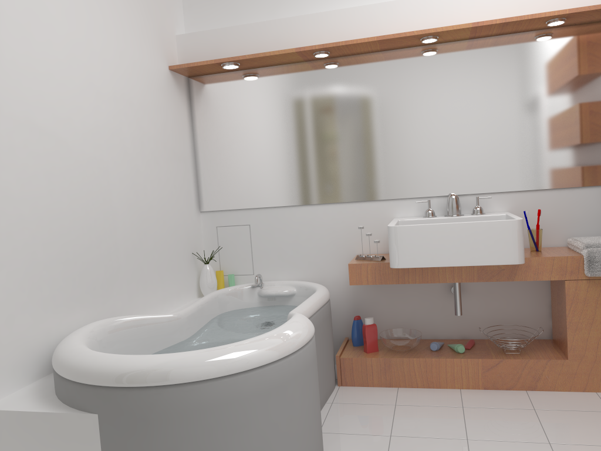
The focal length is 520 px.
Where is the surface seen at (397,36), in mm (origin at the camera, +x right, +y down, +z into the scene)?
(525, -1026, 2829)

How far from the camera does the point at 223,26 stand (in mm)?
3343

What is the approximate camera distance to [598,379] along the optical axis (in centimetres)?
266

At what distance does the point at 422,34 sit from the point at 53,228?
6.85 feet

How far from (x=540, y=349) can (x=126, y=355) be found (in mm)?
2237

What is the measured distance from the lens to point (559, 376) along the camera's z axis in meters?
2.70

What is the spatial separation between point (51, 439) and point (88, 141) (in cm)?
129

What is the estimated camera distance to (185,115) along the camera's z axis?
11.0 ft

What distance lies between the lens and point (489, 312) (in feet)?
10.2

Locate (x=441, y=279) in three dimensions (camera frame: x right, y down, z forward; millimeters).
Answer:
(757, 289, 2801)

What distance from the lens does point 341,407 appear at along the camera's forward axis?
2706mm

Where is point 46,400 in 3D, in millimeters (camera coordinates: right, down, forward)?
(-876, 603, 1797)

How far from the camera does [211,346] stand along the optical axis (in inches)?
96.9

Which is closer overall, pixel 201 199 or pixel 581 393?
pixel 581 393

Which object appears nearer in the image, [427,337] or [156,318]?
[156,318]

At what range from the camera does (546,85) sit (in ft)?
9.54

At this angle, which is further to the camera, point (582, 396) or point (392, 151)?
point (392, 151)

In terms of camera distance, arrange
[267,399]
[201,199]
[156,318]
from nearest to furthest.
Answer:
1. [267,399]
2. [156,318]
3. [201,199]

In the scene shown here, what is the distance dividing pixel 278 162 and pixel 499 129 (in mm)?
1337

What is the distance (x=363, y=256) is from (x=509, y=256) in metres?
0.83

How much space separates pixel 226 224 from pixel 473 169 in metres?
1.60

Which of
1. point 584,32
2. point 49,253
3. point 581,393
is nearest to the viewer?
point 49,253

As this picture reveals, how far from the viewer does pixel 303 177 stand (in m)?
3.29
